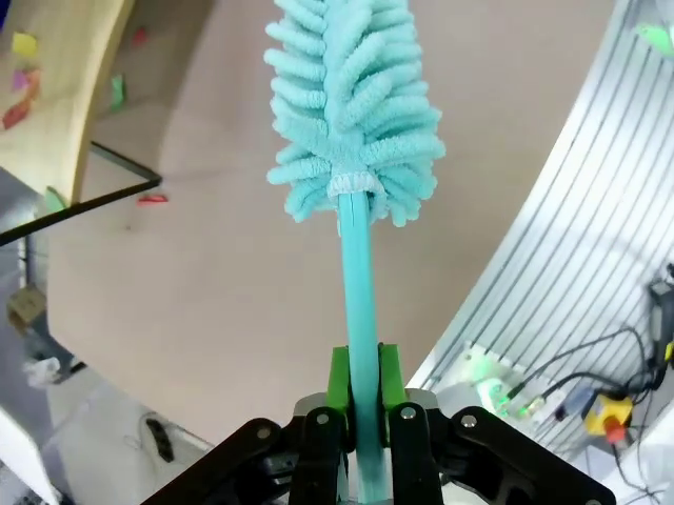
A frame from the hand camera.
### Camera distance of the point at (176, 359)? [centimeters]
Roughly 53.4 cm from the viewpoint.

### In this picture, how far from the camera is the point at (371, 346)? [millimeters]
It's about 120 mm away.

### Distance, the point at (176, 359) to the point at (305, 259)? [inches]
~10.8 in

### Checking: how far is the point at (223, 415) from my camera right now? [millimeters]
I'd estimate 558 mm.

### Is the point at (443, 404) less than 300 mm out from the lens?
no

